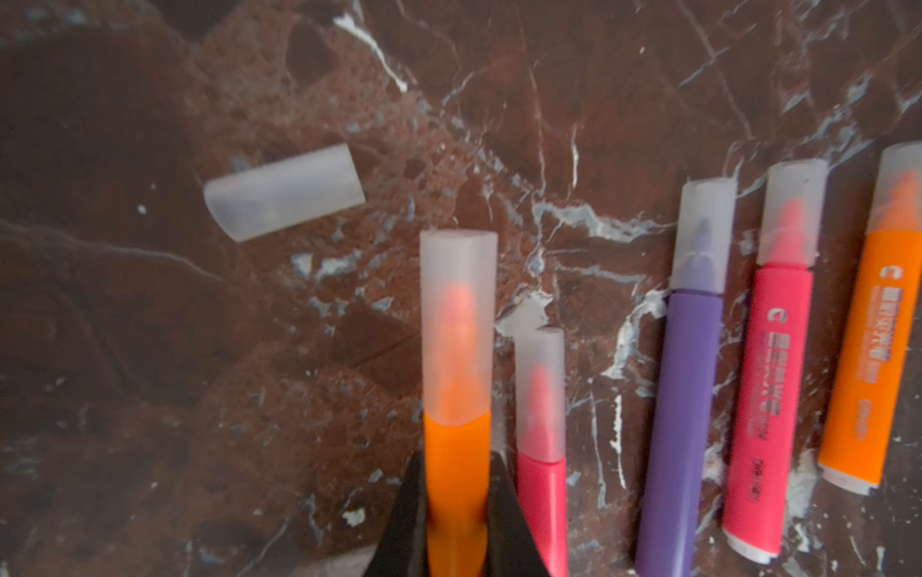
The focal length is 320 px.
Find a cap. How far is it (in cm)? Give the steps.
Location: (285, 193)
Opposite edges: (212, 215), (356, 170)
Apparent size = √((356 − 212)² + (215 − 170)²) = 151 px
Real size ≈ 3.7 cm
Distance = focal length × real size ÷ apparent size = 320 × 3.7 ÷ 151 = 7.8 cm
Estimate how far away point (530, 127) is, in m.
0.109
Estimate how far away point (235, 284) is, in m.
0.092
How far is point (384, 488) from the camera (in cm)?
10.0
